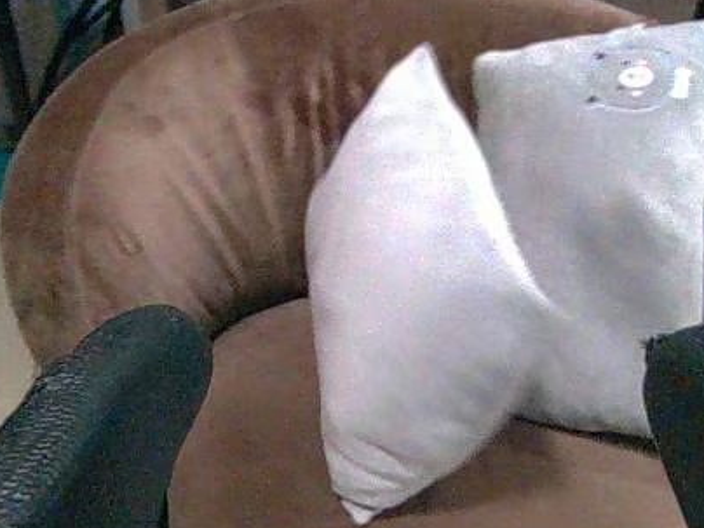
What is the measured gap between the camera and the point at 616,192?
2.166ft

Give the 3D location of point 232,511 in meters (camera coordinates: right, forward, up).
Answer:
(-0.104, 0.610, -0.216)

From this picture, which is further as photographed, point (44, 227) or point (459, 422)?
point (44, 227)

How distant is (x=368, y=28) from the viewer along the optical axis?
2.825 feet

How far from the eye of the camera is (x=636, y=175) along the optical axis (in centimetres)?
65.9

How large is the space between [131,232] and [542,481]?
45.9 centimetres

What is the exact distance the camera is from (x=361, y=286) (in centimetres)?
60.9

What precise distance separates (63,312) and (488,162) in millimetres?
451

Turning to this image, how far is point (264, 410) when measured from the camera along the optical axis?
0.706 m

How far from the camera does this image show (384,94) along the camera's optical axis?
0.696 metres

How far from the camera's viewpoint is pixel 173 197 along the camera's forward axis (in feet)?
2.491

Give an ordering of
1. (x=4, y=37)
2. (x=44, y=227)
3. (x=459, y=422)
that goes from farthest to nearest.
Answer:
(x=4, y=37)
(x=44, y=227)
(x=459, y=422)

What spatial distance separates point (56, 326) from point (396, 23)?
51.9 cm

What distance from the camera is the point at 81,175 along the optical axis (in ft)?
2.269

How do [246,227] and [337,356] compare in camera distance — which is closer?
[337,356]

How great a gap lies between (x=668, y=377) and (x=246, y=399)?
0.662 m

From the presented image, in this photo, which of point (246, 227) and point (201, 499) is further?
point (246, 227)

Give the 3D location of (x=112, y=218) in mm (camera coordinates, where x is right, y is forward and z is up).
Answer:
(-234, 698, 44)

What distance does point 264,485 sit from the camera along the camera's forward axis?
62.7cm

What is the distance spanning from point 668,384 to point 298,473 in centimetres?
57.3

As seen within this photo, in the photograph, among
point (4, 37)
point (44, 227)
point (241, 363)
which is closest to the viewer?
point (44, 227)

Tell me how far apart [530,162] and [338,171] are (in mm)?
188

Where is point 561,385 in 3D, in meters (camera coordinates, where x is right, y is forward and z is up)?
(0.197, 0.661, -0.115)
